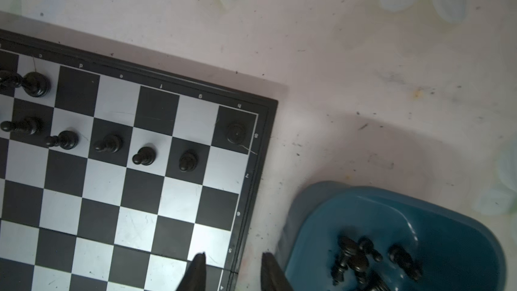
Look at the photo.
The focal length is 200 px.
Tell me whether the black pawn @ [66, 140] is left or right of the end effector. Left
is the gripper right of the black chessman @ [30, 125]
Answer yes or no. Yes
What distance is the black pawn @ [66, 140] from the camera at? 6.9 inches
Does the black chessmen @ [110, 144] sit on the left-hand side of the gripper in this picture? Answer yes or no. Yes
Forward distance along the tool axis, fingertips to the black chessman @ [30, 125]? 4.2 inches
How far does the hand need to go straight ahead to be even with the black chessmen @ [110, 144]? 3.8 inches
